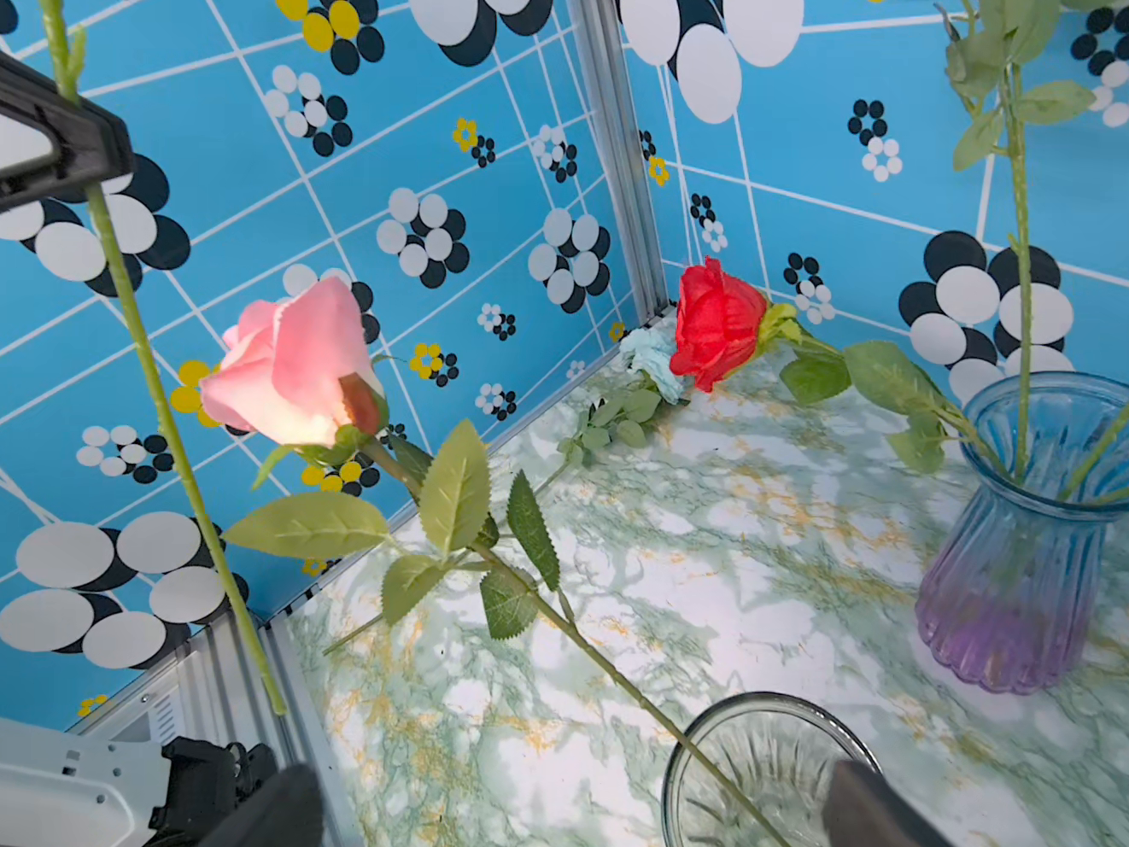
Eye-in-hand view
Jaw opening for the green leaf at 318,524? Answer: Around 1.0 inches, I'd say.
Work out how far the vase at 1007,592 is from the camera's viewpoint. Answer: I'd say 14.4 inches.
